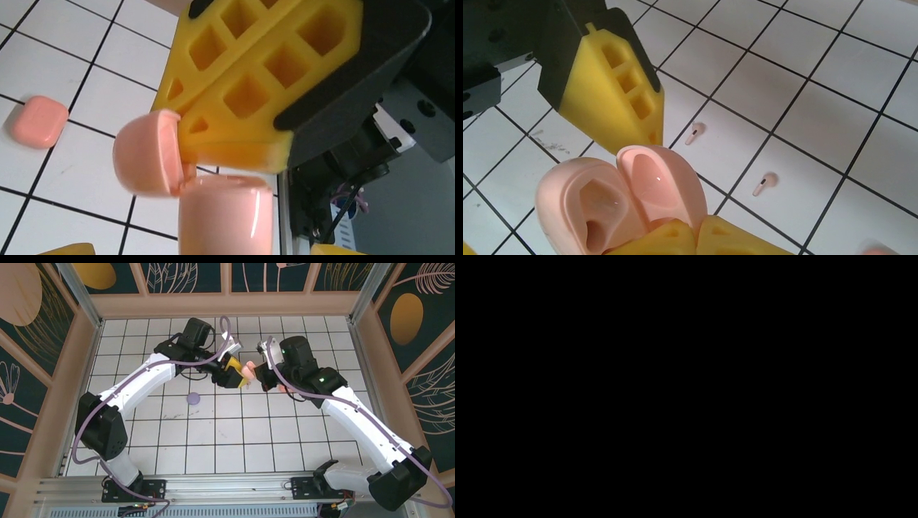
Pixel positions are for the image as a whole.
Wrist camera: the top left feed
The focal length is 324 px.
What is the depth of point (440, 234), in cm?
59.7
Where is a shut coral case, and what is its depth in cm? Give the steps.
Pixel: (38, 120)
Opposite edges: (27, 146), (50, 99)
Apparent size = √((50 - 27)² + (146 - 99)²) = 52 px
Actual size ≈ 5.6 cm
Distance from the camera = focal length · actual size / apparent size = 324 · 5.6 / 52 = 34.9 cm
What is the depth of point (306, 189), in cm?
47.4
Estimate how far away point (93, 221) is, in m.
0.325
